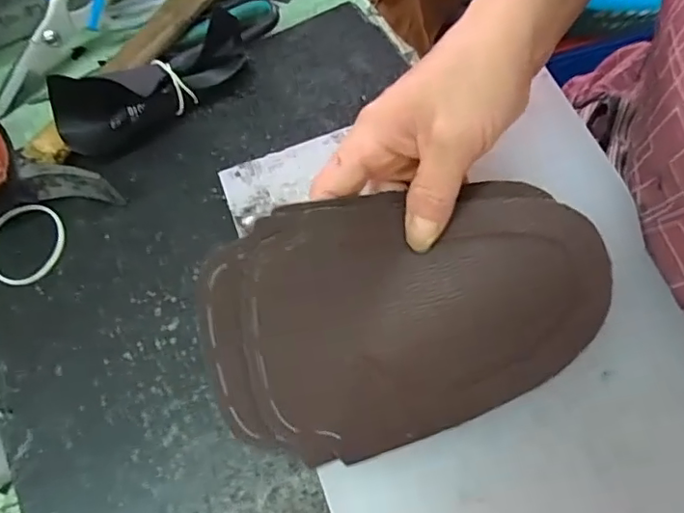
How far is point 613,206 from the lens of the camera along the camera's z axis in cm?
29.5

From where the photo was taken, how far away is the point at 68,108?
1.112 ft

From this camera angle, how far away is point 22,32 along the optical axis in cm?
43.3

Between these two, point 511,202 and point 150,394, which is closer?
point 511,202

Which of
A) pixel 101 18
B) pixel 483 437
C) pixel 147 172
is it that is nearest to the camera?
pixel 483 437

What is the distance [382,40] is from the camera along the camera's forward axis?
376 mm

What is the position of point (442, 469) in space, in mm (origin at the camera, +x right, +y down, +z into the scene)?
(43, 91, 240)

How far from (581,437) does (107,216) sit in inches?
11.14

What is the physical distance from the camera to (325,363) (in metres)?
0.247

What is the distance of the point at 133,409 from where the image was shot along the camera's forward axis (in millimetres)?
292

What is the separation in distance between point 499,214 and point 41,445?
10.03 inches

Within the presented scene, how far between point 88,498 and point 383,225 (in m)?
0.195

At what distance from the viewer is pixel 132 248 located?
33.0 cm

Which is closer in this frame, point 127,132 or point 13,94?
point 127,132

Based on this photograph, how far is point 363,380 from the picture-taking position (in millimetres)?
248

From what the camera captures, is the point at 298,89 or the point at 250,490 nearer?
the point at 250,490

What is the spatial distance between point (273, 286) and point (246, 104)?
0.171m

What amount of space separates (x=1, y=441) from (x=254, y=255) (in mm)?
172

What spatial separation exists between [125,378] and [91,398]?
2.0 centimetres

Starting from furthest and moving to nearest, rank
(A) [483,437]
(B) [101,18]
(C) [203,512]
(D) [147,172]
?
(B) [101,18]
(D) [147,172]
(C) [203,512]
(A) [483,437]

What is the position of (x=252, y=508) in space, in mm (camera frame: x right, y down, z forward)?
(-43, 120, 268)

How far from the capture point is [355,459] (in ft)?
0.794

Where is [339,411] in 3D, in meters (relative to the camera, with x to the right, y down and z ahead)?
(-0.001, 0.068, 0.245)
